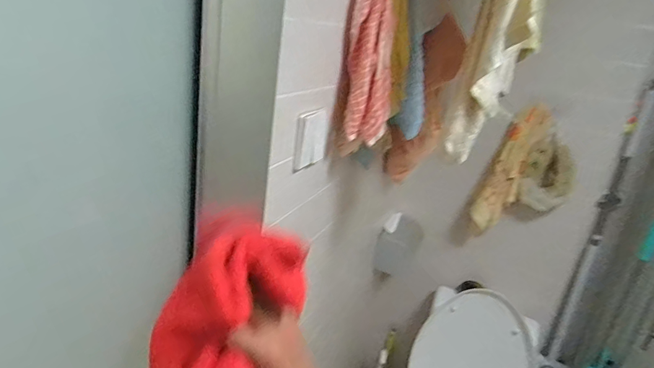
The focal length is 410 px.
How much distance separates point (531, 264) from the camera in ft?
4.711

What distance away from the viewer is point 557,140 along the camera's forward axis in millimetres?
1225

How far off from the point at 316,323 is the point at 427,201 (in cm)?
67.8

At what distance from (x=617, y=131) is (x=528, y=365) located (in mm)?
752

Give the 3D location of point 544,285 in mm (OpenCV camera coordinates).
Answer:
(758, 353, 1453)

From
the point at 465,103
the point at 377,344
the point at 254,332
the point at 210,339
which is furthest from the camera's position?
the point at 377,344

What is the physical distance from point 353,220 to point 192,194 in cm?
113.0

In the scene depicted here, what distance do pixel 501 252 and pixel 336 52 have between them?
42.44 inches

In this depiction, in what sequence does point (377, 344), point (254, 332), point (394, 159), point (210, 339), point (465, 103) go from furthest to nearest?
point (377, 344), point (394, 159), point (465, 103), point (254, 332), point (210, 339)

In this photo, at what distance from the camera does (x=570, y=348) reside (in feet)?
5.007

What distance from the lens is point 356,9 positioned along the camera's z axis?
667 millimetres

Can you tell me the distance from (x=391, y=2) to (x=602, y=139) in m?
0.912

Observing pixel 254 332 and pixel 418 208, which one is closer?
pixel 254 332

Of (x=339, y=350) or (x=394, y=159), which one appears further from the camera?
(x=339, y=350)

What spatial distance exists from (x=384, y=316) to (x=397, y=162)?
0.728 meters

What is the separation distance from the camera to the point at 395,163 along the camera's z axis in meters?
1.159

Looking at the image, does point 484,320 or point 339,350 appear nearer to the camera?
point 484,320

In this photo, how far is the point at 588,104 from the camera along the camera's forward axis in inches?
46.06

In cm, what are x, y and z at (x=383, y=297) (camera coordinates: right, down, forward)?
(21.4, 43.1, 159.5)

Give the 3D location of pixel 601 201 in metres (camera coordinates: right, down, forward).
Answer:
(0.887, 0.056, 1.341)

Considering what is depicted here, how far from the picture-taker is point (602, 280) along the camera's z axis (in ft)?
4.570

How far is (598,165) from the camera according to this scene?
1271 millimetres

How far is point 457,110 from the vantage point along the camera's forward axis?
655 millimetres
